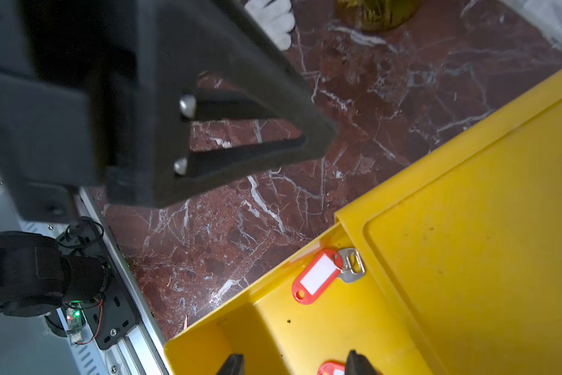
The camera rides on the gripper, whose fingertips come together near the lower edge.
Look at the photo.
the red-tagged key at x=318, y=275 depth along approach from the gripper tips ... 0.10 metres
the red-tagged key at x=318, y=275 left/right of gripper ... Right
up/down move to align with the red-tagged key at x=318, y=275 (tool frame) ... 0.04 metres down
